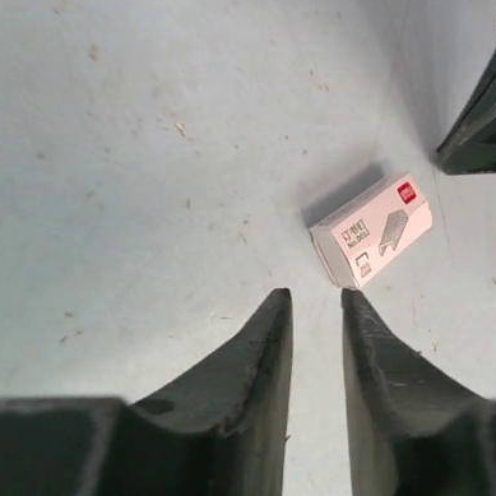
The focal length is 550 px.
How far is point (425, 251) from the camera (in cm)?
28.1
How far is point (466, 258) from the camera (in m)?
0.298
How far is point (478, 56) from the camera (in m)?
0.316
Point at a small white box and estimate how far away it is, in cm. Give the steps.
Position in the image: (361, 236)
Edges: (323, 265), (422, 197)
Apparent span = √((422 - 323)² + (265 - 197)²) = 120 px
Actual span ≈ 5.6 cm
Distance = focal length × actual span / apparent span = 550 × 5.6 / 120 = 25.7 cm
